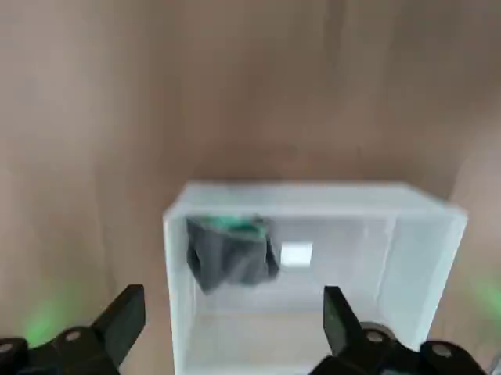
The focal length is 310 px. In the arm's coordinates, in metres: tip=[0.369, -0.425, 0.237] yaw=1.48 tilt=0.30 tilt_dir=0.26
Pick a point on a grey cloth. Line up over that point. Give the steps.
Grey cloth: pixel (221, 255)
Spot straight below the gripper: (227, 154)
Offset right in the picture ~ -0.013 m
Offset up in the picture ~ -0.123 m
Picture right, in the arm's axes = (cos(yaw), sin(yaw)) = (cos(1.48), sin(1.48)) = (0.091, 0.996)
Picture up, in the arm's axes = (-sin(yaw), cos(yaw)) = (-0.996, 0.091)
Move = offset right * picture right + offset up * picture up = -0.013 * (0.091, 0.996) + (-0.123) * (-0.996, 0.091) = (0.121, -0.024) m
New position = tip + move = (0.369, -0.425) + (0.121, -0.024) = (0.490, -0.449) m
Distance to move = sqrt(0.121**2 + (-0.024)**2) = 0.123 m
Lined up already (within 0.02 m)? 0.123 >= 0.02, so no
